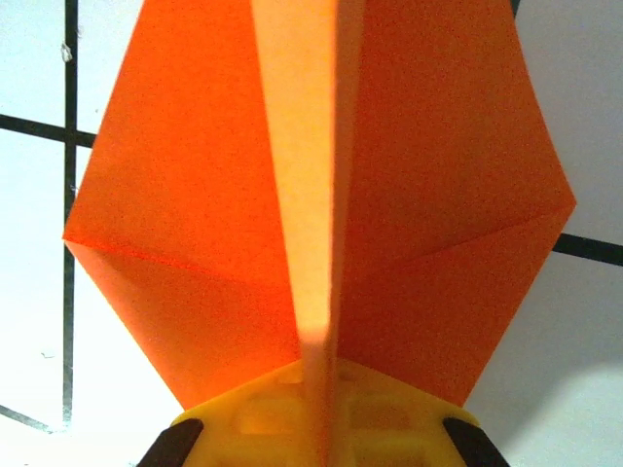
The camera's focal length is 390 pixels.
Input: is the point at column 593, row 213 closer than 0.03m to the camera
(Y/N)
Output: N
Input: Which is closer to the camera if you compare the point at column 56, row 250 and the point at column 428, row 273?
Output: The point at column 428, row 273, I think.
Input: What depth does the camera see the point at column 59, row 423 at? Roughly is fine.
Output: 0.13m from the camera.
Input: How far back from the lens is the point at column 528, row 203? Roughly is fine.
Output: Roughly 0.08m from the viewpoint.
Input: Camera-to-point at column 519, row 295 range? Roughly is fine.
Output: That's 0.08m.
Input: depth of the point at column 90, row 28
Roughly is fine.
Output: Its depth is about 0.09m.
